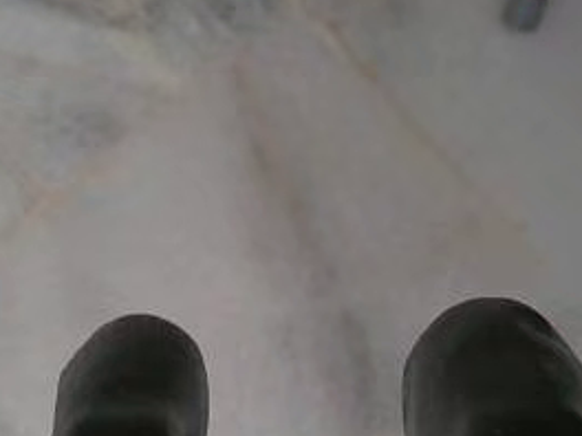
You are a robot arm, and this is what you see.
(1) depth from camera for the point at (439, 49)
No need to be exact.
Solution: roughly 0.64 m
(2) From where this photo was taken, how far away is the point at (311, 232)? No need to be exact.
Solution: roughly 0.63 m
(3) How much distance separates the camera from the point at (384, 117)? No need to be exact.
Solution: roughly 0.64 m
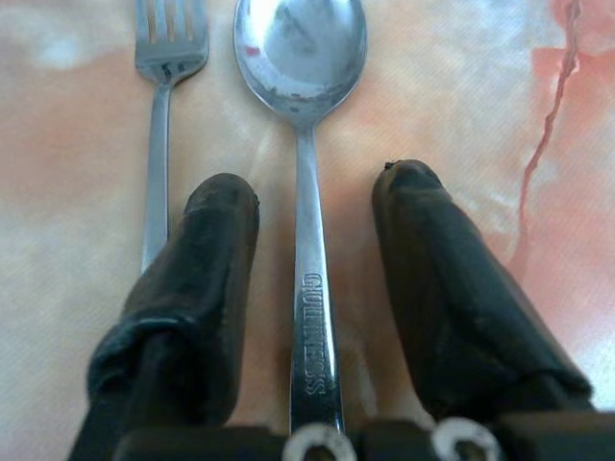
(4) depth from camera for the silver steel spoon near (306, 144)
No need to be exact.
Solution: roughly 0.11 m
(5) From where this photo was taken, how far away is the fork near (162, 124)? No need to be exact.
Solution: roughly 0.11 m
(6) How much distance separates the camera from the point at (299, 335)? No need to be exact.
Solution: roughly 0.08 m
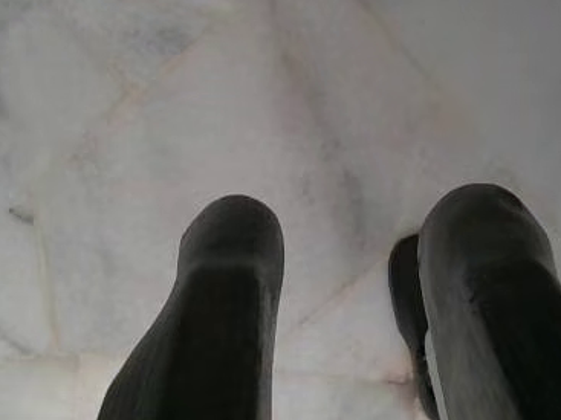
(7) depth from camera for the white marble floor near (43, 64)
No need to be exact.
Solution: roughly 0.66 m
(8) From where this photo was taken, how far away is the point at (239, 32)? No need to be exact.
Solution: roughly 0.63 m
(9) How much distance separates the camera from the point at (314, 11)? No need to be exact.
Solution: roughly 0.62 m
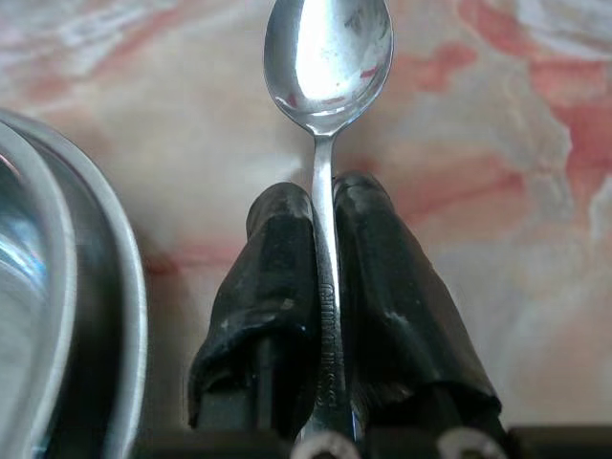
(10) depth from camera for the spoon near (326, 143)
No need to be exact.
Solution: roughly 0.12 m
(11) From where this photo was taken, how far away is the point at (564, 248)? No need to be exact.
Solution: roughly 0.12 m
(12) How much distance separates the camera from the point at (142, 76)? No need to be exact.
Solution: roughly 0.18 m
